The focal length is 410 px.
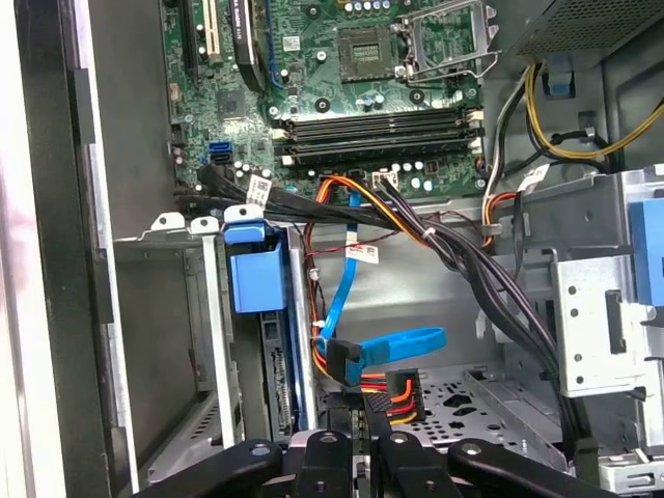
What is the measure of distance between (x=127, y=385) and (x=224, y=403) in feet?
0.139

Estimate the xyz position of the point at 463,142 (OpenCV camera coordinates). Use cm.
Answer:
(9.8, -8.1, 30.0)

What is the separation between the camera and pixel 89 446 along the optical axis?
0.549 ft

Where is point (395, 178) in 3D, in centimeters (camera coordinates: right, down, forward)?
(4.8, -5.5, 30.2)

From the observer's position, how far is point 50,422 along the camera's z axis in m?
0.342

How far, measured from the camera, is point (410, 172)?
0.323 metres

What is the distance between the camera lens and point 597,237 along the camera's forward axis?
0.665 ft

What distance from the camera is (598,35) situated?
0.278m

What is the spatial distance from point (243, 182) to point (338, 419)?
22.8 cm

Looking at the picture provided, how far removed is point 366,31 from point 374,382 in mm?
268

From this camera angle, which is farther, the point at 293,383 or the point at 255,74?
the point at 255,74

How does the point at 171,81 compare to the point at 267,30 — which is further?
the point at 171,81

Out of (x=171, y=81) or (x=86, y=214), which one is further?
(x=171, y=81)

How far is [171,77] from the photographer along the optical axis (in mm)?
322

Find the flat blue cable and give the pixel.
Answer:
[399,342]

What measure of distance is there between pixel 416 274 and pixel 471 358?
8.4cm

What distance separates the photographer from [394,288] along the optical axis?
0.344 metres

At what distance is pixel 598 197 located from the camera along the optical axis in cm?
19.9
